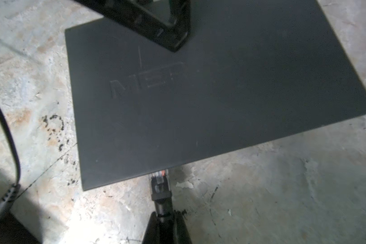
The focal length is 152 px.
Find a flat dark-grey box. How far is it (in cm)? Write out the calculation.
Position in the image: (212, 93)
Edges: (74, 110), (337, 38)
Apparent span = √((337 - 74)² + (110 - 38)²) = 273 px
Real span ≈ 16.9 cm
Depth = focal length · real span / apparent span = 152 · 16.9 / 273 = 9.4 cm
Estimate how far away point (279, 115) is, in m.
0.087
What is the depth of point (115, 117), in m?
0.094
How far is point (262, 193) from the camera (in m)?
0.098
